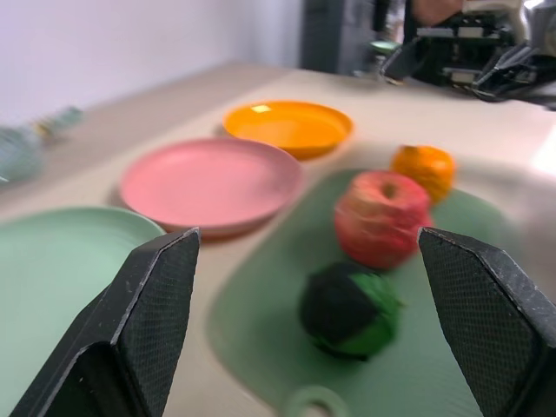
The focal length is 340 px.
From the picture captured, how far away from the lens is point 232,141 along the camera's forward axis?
44.0cm

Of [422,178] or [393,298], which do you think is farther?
[422,178]

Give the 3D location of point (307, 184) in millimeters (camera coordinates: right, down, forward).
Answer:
(34, -29, 397)

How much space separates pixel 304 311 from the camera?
20.5cm

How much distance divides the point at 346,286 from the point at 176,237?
133 mm

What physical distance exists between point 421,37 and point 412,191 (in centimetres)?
14.4

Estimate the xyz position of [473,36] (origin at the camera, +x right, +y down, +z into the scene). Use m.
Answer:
(0.155, -0.138, 0.267)

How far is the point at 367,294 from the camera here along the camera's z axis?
0.192 metres

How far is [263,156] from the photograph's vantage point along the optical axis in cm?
42.4

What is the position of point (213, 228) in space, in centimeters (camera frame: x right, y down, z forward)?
(-5.6, 1.6, 29.5)

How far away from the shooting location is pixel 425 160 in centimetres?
33.5

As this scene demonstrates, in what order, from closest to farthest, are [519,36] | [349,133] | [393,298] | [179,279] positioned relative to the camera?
[179,279], [393,298], [519,36], [349,133]

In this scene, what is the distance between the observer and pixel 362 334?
19.1 centimetres

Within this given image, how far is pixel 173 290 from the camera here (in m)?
0.079

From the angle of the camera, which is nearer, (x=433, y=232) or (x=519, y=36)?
(x=433, y=232)

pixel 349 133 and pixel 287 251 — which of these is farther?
pixel 349 133

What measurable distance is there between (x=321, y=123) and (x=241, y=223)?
12.04 inches

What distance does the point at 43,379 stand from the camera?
0.175 feet

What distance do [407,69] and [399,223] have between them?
162mm

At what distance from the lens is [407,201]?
254 mm

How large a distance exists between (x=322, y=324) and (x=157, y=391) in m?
0.140

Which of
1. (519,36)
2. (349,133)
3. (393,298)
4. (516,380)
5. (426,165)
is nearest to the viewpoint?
(516,380)

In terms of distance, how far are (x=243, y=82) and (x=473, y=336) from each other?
76.3cm
